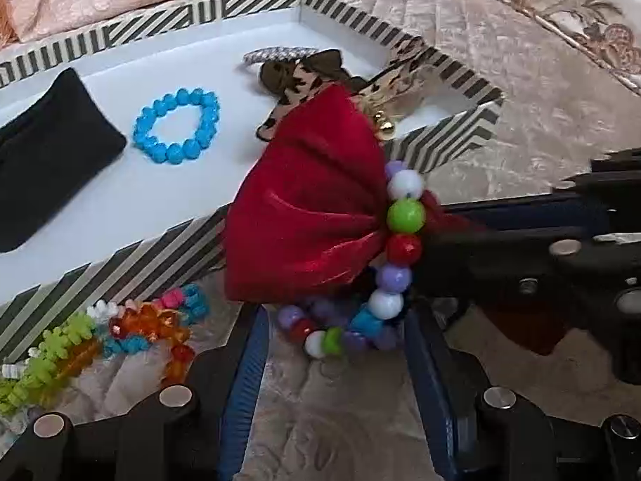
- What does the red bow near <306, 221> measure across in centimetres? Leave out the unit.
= 4.3
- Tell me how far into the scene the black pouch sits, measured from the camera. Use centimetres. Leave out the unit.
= 16.4
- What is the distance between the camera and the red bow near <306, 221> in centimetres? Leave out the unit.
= 11.7
